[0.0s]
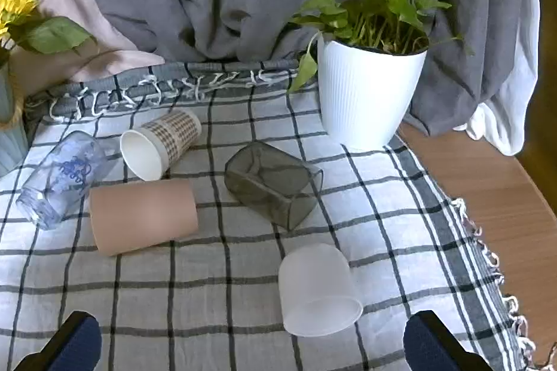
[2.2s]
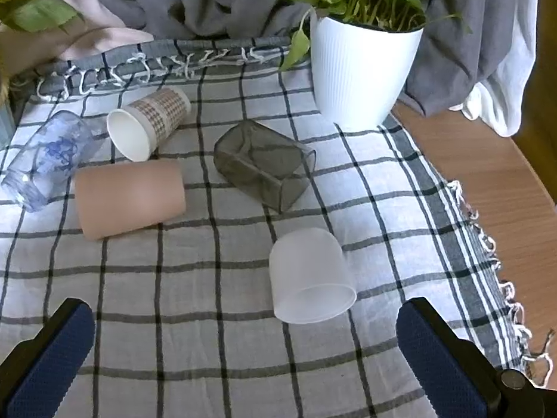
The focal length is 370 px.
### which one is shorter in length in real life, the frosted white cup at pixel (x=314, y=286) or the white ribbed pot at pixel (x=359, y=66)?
The frosted white cup

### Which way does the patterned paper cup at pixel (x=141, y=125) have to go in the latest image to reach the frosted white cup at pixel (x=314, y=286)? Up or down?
Down

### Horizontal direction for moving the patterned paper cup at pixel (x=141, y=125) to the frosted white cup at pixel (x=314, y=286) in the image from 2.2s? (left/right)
Right

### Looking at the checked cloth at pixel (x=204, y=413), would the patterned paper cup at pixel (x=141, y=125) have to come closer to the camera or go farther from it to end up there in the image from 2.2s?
Closer

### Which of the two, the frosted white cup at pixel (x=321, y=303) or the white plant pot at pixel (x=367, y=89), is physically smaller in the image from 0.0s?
The frosted white cup

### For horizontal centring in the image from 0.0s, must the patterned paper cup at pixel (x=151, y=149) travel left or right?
Right

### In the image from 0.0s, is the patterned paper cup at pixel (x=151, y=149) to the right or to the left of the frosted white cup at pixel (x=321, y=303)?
Left

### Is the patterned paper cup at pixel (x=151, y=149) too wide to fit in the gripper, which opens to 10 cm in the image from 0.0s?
No

